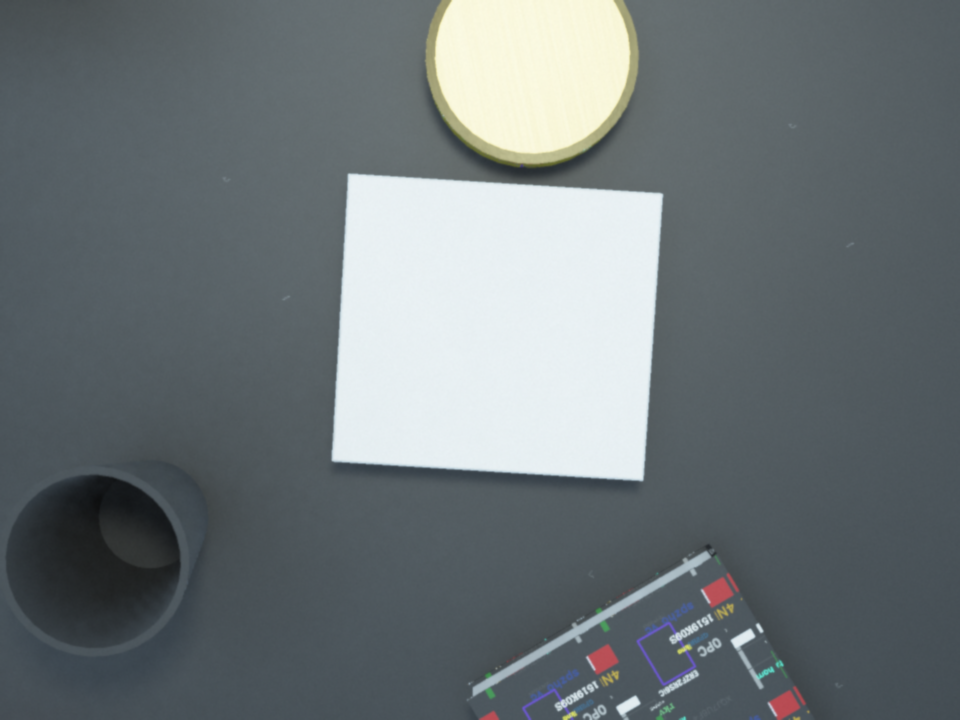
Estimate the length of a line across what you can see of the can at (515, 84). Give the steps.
Physical size ≈ 8.2 cm
Opposite edges: (429, 84), (634, 84)
Apparent size = 634 - 429 = 205 px
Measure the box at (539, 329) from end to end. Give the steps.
Physical size ≈ 12.6 cm
Opposite edges: (340, 317), (652, 337)
Apparent size = sqrt((652 - 340)^2 + (337 - 317)^2) = 313 px
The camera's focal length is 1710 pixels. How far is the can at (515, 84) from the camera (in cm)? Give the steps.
Depth = focal length * physical size / apparent size = 1710 * 8.2 / 205 = 68.4 cm
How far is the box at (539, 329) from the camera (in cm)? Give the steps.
Depth = focal length * physical size / apparent size = 1710 * 12.6 / 313 = 68.8 cm
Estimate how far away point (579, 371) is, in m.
0.689
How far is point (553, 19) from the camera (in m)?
0.676
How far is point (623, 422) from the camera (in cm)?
69.1
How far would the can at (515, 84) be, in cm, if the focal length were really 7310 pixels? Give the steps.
Depth = focal length * physical size / apparent size = 7310 * 8.2 / 205 = 292.4 cm
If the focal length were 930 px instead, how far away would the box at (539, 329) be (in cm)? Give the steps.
Depth = focal length * physical size / apparent size = 930 * 12.6 / 313 = 37.4 cm
